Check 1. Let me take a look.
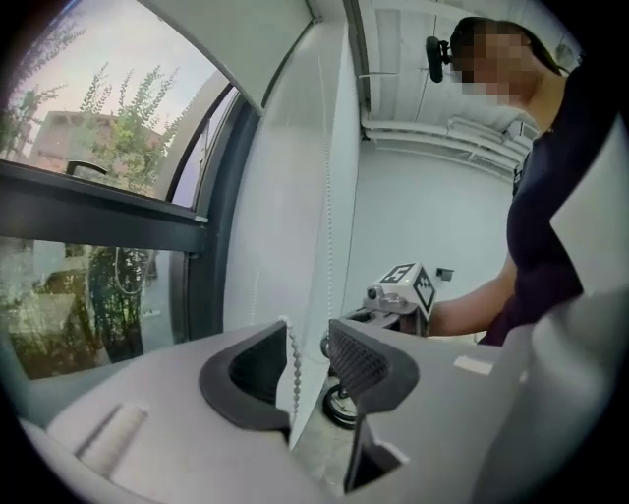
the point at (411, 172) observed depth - 154.1 cm
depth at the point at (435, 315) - 19.1 cm
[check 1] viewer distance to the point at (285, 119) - 31.4 cm
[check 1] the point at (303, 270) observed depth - 27.8 cm
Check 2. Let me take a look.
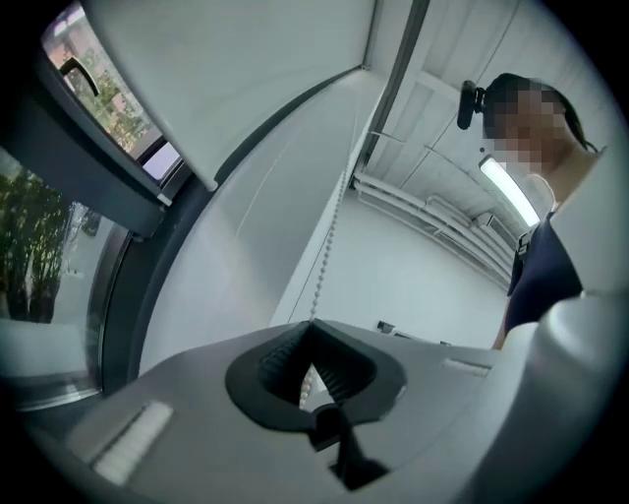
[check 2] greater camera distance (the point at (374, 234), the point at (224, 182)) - The point at (374, 234)
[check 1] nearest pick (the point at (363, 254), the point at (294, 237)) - The point at (294, 237)
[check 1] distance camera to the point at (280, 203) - 30.1 cm
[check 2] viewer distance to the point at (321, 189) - 27.8 cm
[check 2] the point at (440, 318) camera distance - 165.8 cm
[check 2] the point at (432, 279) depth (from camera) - 180.2 cm
